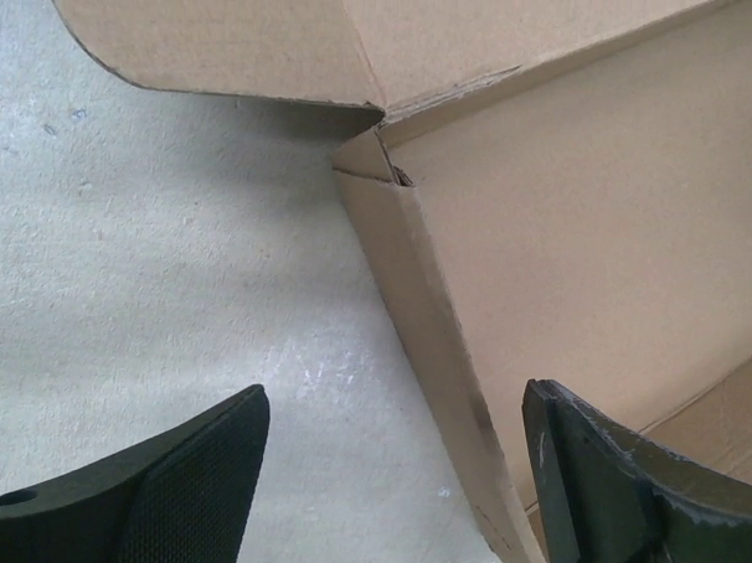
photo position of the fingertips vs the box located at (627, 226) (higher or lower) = lower
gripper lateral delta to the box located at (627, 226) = 9.3cm right
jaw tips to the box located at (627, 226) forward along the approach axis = 9.9cm
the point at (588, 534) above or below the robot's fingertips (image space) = below
